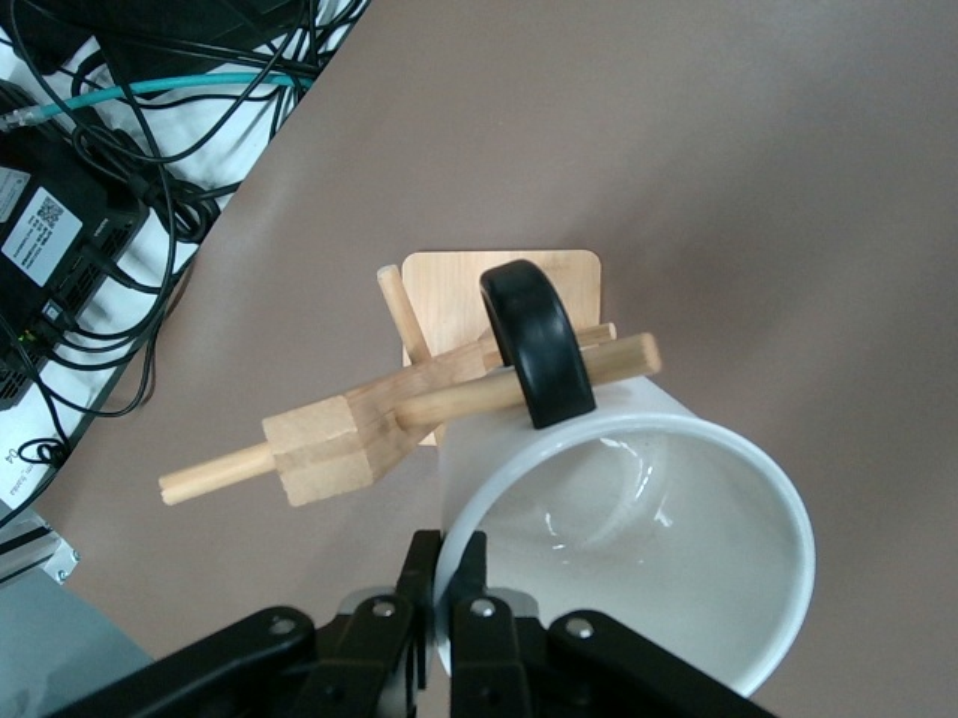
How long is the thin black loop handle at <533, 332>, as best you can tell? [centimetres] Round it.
4 centimeters
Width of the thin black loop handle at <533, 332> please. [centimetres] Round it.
2 centimeters
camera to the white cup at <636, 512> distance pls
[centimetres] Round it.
22 centimeters
